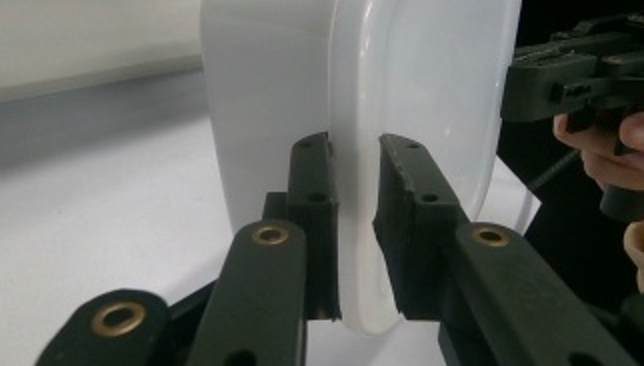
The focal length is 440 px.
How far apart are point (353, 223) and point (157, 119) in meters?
0.21

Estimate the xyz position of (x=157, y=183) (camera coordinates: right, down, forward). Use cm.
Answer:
(-10.1, 0.0, 26.7)

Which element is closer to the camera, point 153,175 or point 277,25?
point 277,25

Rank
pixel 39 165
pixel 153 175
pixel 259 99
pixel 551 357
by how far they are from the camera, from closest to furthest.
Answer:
pixel 551 357 < pixel 259 99 < pixel 39 165 < pixel 153 175

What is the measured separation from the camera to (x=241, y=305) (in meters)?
0.06

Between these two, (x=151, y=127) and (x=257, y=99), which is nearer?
(x=257, y=99)

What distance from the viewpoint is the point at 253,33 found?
147 millimetres

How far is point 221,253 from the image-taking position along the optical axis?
0.26 metres

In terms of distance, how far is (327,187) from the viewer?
0.296 feet

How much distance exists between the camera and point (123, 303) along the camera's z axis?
62 mm

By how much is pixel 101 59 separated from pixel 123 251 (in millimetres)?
130

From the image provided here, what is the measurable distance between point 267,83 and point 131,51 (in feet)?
0.63

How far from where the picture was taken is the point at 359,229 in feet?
0.44

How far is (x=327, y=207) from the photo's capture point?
84 millimetres

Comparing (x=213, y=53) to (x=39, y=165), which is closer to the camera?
(x=213, y=53)

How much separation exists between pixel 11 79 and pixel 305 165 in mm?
222

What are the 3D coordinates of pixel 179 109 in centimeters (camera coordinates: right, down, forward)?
(-10.2, -5.3, 31.0)

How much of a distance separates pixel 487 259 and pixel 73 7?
12.67 inches

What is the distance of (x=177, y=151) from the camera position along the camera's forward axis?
0.946ft

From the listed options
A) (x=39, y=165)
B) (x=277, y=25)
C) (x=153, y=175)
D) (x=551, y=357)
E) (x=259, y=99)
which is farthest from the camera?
(x=153, y=175)

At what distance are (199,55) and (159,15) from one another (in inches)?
1.71

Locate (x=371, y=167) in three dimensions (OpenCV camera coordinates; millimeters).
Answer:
(14, -5, 128)

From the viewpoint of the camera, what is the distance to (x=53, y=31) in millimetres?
271
